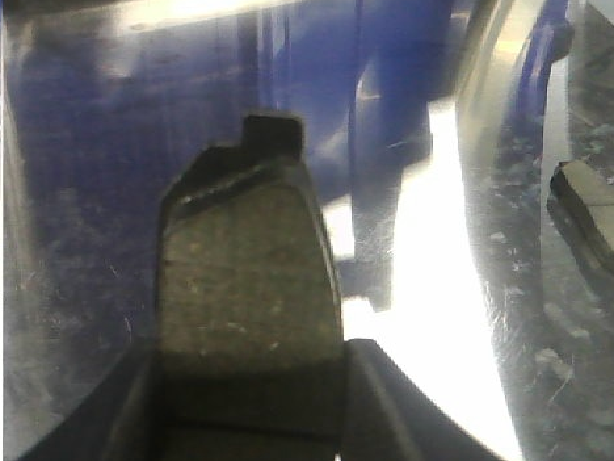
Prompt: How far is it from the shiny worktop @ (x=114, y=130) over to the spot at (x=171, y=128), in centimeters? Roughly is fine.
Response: Around 4 cm

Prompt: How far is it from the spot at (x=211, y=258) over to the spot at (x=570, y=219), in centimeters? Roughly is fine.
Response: Around 44 cm

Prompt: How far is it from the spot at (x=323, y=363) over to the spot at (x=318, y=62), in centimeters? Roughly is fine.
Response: Around 50 cm

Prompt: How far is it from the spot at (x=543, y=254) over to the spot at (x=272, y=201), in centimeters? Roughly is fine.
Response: Around 40 cm

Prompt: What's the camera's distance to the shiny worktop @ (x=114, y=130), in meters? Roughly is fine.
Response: Around 0.48 m

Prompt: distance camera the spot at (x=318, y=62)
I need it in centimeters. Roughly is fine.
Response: Around 58 cm

